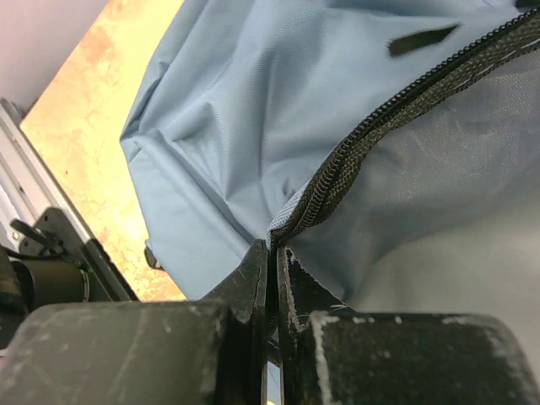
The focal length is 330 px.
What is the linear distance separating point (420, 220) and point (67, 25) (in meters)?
0.487

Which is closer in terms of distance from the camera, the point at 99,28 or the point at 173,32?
the point at 173,32

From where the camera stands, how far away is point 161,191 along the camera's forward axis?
27.9cm

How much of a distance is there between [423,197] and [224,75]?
6.75 inches

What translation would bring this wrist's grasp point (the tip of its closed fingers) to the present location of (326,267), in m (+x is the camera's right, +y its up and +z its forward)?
(0.034, -0.021, 0.068)

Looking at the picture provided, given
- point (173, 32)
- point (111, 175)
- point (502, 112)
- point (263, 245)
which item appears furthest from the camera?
point (111, 175)

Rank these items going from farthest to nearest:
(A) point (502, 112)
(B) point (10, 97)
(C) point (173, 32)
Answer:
(B) point (10, 97)
(C) point (173, 32)
(A) point (502, 112)

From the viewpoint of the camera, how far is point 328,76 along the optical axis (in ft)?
0.772

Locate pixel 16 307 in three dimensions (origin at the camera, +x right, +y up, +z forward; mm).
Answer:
(-197, -76, 249)

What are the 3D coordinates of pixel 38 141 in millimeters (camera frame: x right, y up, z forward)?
(-302, 84, 416)

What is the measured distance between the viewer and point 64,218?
37.1cm

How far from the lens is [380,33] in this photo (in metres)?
0.221

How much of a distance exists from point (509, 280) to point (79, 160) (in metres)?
0.426

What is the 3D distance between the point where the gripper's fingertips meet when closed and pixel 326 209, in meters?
0.030

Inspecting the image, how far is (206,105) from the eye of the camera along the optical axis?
0.244 metres

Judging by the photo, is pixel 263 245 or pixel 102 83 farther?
pixel 102 83

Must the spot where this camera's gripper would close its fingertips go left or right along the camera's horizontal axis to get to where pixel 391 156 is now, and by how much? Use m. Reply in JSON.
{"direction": "right", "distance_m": 0.075}

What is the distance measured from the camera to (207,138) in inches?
10.16

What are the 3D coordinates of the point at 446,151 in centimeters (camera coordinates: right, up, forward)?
(10.7, 3.5, 20.8)

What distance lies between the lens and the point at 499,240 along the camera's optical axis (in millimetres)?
206

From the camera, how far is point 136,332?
0.105 ft

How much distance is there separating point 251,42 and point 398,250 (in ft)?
0.585

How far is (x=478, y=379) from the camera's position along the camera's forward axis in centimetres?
2.9

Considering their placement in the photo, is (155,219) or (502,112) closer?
(502,112)

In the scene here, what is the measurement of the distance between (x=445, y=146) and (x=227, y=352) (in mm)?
209

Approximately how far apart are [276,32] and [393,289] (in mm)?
194

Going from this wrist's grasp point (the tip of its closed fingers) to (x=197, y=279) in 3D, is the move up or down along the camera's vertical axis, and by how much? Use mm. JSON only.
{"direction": "down", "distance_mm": 38}
